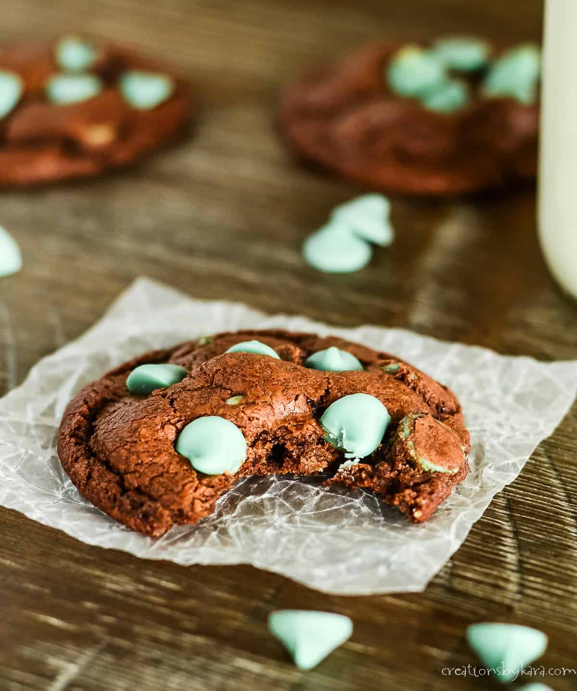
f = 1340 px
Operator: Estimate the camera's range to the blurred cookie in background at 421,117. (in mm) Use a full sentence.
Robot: The range from the camera to the blurred cookie in background at 421,117 is 351 millimetres.
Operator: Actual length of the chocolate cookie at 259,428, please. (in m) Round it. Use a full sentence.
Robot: At full length, the chocolate cookie at 259,428 measures close to 0.07 metres.
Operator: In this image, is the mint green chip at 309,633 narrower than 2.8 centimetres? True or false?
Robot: True
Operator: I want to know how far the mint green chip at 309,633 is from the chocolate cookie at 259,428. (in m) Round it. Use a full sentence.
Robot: As the crow flies, the mint green chip at 309,633 to the chocolate cookie at 259,428 is 0.04 metres.
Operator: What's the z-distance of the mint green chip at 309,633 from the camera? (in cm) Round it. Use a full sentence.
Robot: The z-distance from the camera to the mint green chip at 309,633 is 22 centimetres.
